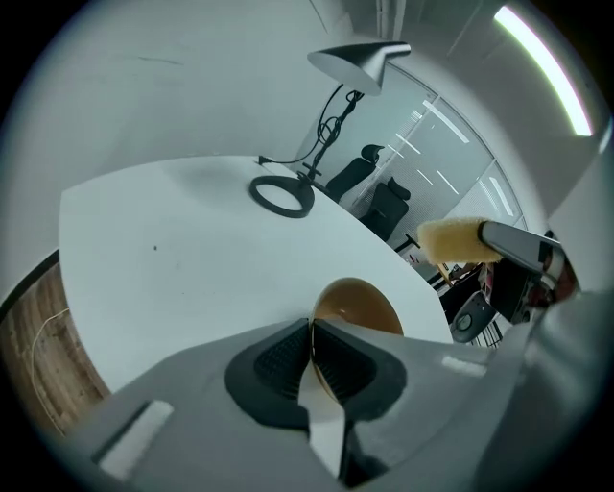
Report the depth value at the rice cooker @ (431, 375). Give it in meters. can't see any rice cooker
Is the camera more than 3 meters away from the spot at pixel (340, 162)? nope
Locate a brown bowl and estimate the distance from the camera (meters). (361, 302), 0.15 meters
